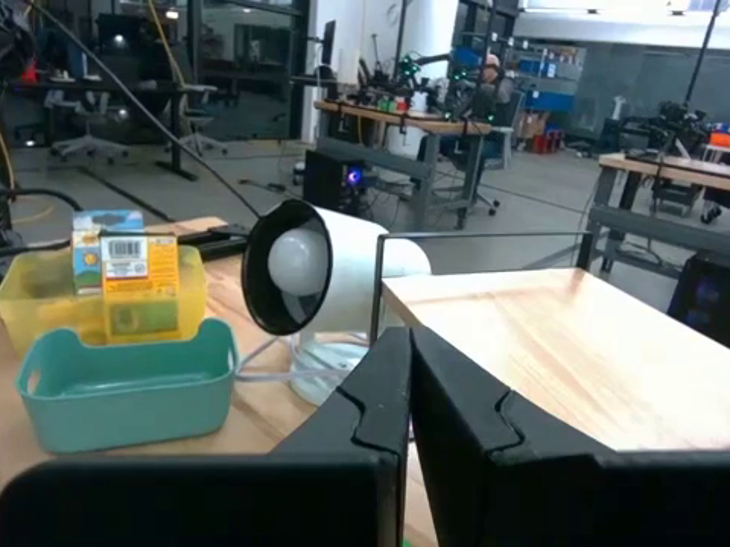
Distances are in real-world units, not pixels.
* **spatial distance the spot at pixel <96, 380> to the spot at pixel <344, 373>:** 224 mm
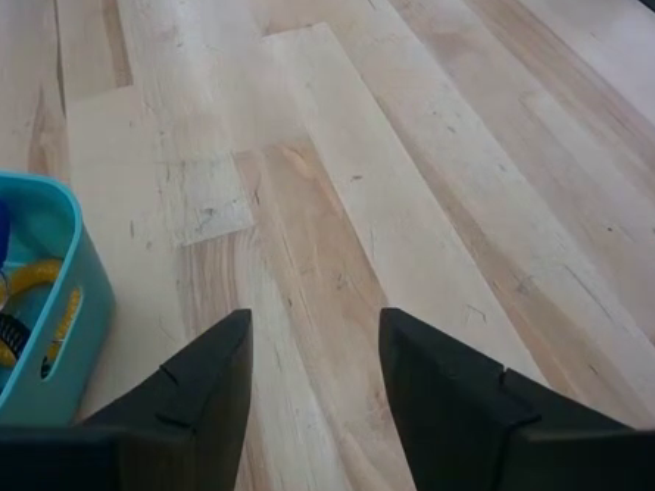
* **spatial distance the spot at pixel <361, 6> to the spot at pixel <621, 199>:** 198 mm
